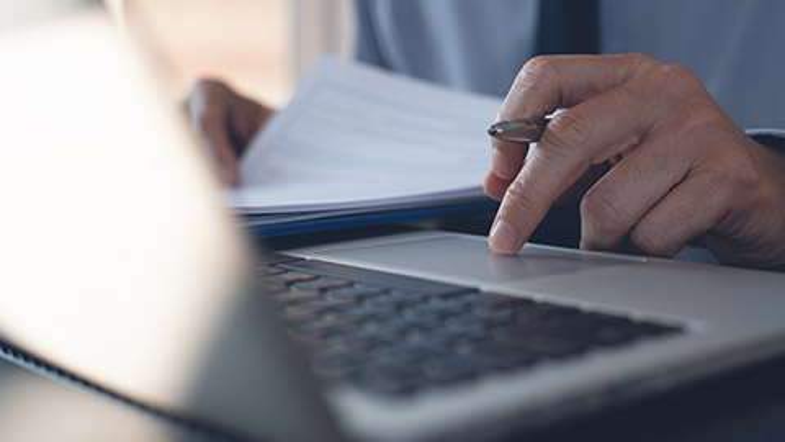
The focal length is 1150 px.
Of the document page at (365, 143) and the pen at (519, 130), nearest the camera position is the pen.
